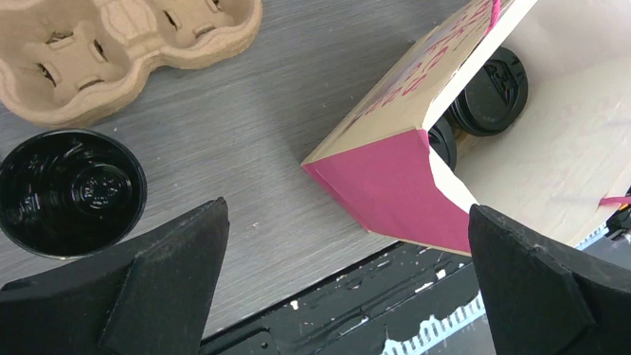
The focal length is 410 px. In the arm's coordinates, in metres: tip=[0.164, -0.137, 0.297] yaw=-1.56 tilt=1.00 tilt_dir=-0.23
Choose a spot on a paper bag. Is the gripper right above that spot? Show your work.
Paper bag: pixel (606, 26)
Going straight down, the gripper lands at: (251, 199)
Gap right in the image ≈ 0.233 m
Gap up in the image ≈ 0.133 m
Image right, in the arm's axes = (cos(yaw), sin(yaw)) = (cos(-1.56), sin(-1.56)) = (0.011, -1.000)
Image up, in the arm's axes = (-sin(yaw), cos(yaw)) = (1.000, 0.011)
Move = gap right × image right + gap up × image up = 0.233 × (0.011, -1.000) + 0.133 × (1.000, 0.011) = (0.136, -0.232) m
Goal = tip + move = (0.164, -0.137) + (0.136, -0.232) = (0.300, -0.369) m
Length of the move = √(0.136² + (-0.232)²) = 0.269 m
Lined up (within 0.02 m)? 0.269 ≥ 0.02, so no
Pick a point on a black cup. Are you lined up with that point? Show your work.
Black cup: pixel (68, 186)
Going straight down, the gripper lands at: (251, 199)
Gap right in the image ≈ -0.153 m
Gap up in the image ≈ 0.012 m
Image right, in the arm's axes = (cos(yaw), sin(yaw)) = (cos(-1.56), sin(-1.56)) = (0.011, -1.000)
Image up, in the arm's axes = (-sin(yaw), cos(yaw)) = (1.000, 0.011)
Move = gap right × image right + gap up × image up = -0.153 × (0.011, -1.000) + 0.012 × (1.000, 0.011) = (0.010, 0.153) m
Goal = tip + move = (0.164, -0.137) + (0.010, 0.153) = (0.174, 0.016) m
Length of the move = √(0.010² + 0.153²) = 0.153 m
Lined up (within 0.02 m)? 0.153 ≥ 0.02, so no
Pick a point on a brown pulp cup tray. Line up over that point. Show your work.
Brown pulp cup tray: pixel (68, 37)
Going straight down, the gripper lands at: (251, 199)
Gap right in the image ≈ -0.159 m
Gap up in the image ≈ 0.138 m
Image right, in the arm's axes = (cos(yaw), sin(yaw)) = (cos(-1.56), sin(-1.56)) = (0.011, -1.000)
Image up, in the arm's axes = (-sin(yaw), cos(yaw)) = (1.000, 0.011)
Move = gap right × image right + gap up × image up = -0.159 × (0.011, -1.000) + 0.138 × (1.000, 0.011) = (0.136, 0.161) m
Goal = tip + move = (0.164, -0.137) + (0.136, 0.161) = (0.300, 0.024) m
Length of the move = √(0.136² + 0.161²) = 0.211 m
Lined up before the move (within 0.02 m)? 0.211 ≥ 0.02, so no
